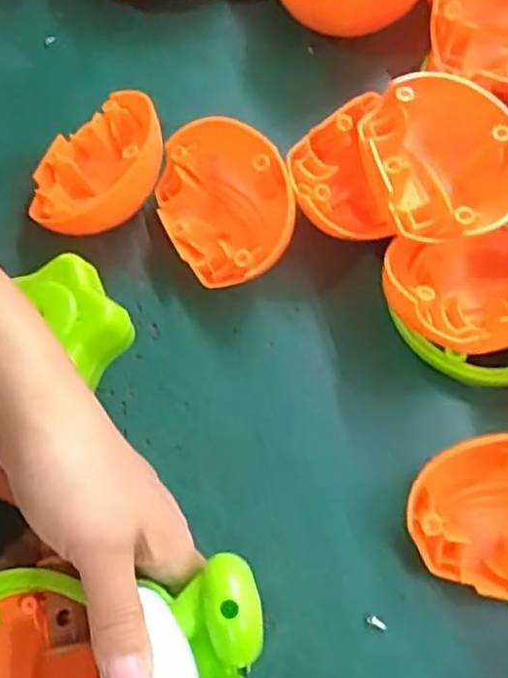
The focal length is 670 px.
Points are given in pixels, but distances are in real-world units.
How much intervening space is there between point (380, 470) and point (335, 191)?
15.6cm

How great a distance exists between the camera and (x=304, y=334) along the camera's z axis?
1.203 feet

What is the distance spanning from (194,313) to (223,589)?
0.154 m

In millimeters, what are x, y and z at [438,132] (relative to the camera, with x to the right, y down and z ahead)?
(93, -107, 359)

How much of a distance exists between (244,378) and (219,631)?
14.0cm

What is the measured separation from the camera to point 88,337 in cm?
29.0

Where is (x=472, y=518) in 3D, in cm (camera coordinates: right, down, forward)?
(9.9, 8.3, 32.9)

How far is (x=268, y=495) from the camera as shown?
0.336 m

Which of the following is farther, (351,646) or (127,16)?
(127,16)

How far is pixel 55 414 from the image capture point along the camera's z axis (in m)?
0.232

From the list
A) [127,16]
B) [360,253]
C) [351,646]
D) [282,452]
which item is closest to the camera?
[351,646]

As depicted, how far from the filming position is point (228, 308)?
364 mm

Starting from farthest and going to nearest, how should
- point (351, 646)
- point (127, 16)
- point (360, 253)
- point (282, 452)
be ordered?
point (127, 16)
point (360, 253)
point (282, 452)
point (351, 646)

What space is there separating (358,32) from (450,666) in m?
0.357

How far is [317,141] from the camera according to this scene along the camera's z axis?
1.190 feet

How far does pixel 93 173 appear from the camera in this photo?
15.40 inches

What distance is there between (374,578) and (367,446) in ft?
0.211

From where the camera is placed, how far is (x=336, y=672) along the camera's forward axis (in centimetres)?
30.2

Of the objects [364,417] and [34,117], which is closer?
[364,417]

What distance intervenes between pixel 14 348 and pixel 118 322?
0.068m

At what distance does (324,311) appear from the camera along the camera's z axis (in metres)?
0.372

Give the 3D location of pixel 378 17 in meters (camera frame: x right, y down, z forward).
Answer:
(0.074, -0.197, 0.419)

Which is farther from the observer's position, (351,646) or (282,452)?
(282,452)
